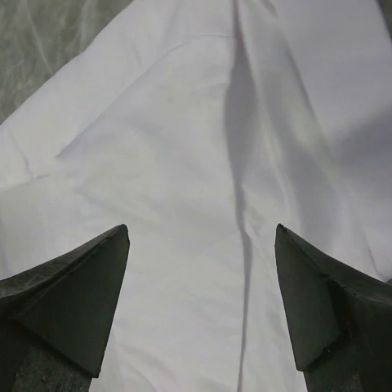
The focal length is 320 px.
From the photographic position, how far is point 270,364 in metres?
0.269

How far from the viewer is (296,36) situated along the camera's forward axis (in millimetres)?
187

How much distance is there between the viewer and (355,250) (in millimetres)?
204

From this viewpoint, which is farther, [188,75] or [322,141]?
[188,75]

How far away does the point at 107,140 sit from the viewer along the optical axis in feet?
0.979

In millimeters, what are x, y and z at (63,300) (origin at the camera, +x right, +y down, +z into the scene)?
(-36, 28, 88)

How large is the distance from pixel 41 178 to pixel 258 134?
0.271 meters

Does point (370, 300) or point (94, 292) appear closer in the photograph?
point (370, 300)

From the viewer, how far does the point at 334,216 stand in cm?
20.5

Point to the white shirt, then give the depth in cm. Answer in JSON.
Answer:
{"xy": [214, 147], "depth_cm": 24.0}

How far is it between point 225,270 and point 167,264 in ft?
0.203

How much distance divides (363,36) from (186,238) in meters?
0.194

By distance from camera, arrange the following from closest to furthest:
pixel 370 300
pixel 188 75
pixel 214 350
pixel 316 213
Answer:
pixel 370 300 → pixel 316 213 → pixel 188 75 → pixel 214 350

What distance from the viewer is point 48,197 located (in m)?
0.377

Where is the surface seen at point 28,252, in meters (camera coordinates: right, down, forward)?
(-0.225, 0.077, 0.442)

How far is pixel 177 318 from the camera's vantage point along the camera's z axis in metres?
0.317

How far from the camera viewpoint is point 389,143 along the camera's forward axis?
0.176 m

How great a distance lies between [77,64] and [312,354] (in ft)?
0.969
